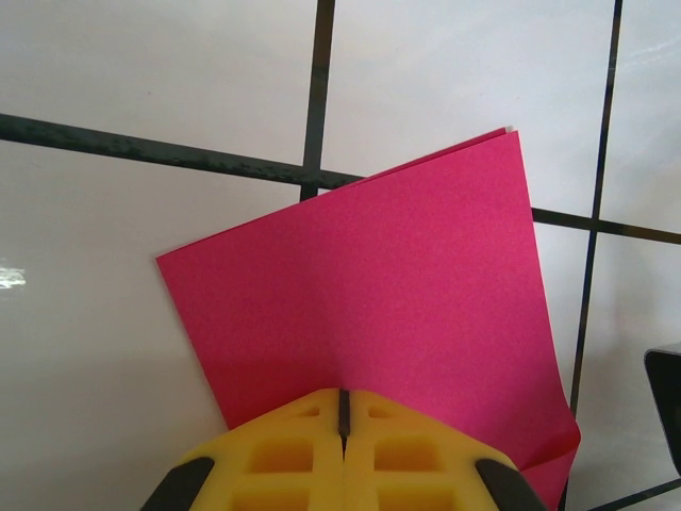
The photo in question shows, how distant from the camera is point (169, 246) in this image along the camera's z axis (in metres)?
0.077

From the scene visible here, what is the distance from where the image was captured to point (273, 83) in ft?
0.275

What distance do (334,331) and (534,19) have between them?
0.332 feet

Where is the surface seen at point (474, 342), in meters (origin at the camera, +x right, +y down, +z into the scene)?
(0.037, 0.023, 0.113)

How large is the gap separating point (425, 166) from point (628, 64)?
0.091 meters

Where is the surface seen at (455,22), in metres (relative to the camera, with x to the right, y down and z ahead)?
(0.029, -0.058, 0.103)

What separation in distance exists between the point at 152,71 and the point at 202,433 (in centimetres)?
6.8

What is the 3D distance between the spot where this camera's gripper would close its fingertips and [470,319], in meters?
0.042

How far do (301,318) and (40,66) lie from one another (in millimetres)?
63

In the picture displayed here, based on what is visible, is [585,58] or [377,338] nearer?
[377,338]

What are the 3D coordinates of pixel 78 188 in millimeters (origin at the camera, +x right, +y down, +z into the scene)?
(-44, -12, 70)

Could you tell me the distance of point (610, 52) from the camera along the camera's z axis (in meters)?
0.131

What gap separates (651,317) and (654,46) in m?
0.095

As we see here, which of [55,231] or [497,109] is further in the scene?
[497,109]

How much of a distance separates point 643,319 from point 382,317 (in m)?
0.114

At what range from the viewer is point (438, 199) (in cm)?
10.4

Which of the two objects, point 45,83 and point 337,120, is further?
point 337,120

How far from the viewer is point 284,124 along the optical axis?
3.36 inches

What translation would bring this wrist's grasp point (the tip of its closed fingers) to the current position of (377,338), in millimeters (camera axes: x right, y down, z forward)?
(8, -15, 5)

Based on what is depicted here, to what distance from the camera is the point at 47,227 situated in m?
0.068

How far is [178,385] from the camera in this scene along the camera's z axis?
3.15 inches

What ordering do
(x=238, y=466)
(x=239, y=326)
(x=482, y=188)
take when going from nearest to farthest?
(x=238, y=466), (x=239, y=326), (x=482, y=188)

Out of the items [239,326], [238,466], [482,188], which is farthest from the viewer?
[482,188]

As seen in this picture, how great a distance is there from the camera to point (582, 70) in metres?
0.126

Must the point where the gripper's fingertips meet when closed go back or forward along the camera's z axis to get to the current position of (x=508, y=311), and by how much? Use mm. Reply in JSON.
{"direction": "forward", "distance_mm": 24}

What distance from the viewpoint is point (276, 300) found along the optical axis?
87mm

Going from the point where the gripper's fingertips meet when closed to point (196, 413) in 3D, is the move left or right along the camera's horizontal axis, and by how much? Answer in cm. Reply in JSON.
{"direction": "left", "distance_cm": 2.9}
